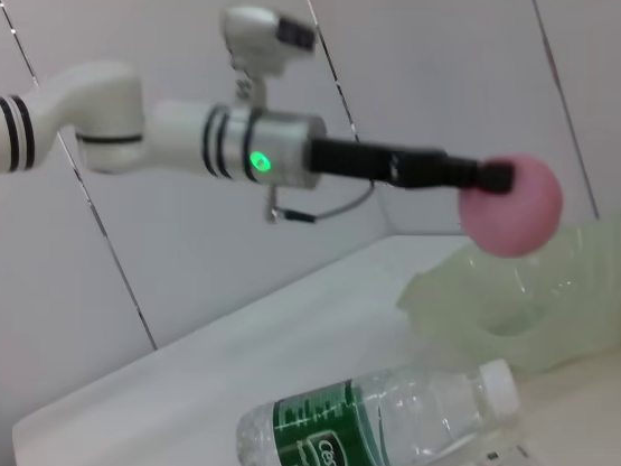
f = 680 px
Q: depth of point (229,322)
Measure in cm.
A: 95.6 centimetres
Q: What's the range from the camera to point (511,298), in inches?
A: 23.8 inches
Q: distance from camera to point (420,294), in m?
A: 0.602 metres
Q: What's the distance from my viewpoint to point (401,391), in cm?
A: 42.7 centimetres
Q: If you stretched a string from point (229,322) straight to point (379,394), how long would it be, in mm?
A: 555 millimetres
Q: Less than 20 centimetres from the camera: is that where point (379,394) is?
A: no
